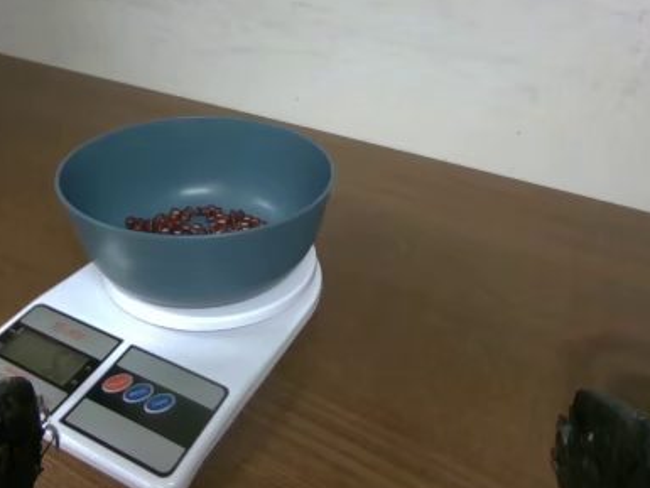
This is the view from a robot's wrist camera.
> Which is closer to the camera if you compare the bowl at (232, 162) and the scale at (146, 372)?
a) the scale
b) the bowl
a
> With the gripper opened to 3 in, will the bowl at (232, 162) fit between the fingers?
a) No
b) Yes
a
